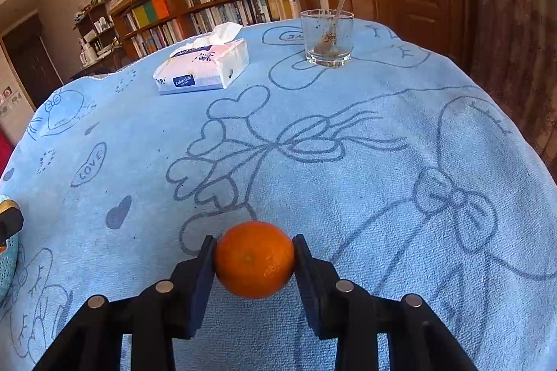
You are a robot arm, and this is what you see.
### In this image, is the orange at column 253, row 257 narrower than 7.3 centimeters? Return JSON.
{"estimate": true}

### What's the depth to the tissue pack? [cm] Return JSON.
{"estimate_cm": 27.6}

